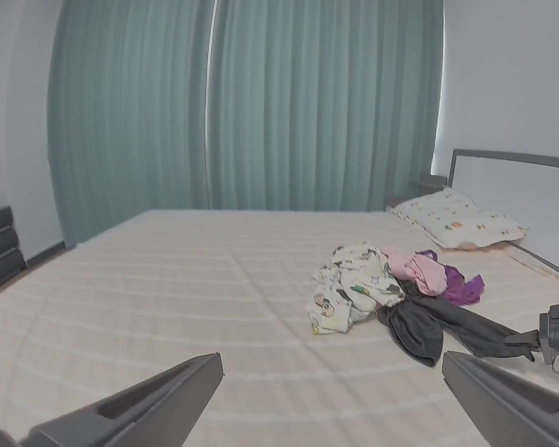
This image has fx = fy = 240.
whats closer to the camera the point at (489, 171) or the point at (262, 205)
point at (489, 171)

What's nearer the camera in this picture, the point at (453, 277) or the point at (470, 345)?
point at (470, 345)

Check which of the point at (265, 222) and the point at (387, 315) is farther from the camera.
point at (265, 222)

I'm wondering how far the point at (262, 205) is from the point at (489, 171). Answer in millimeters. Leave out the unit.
1508

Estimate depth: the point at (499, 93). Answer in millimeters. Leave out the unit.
858

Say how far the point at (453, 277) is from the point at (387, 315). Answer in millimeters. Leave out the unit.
250

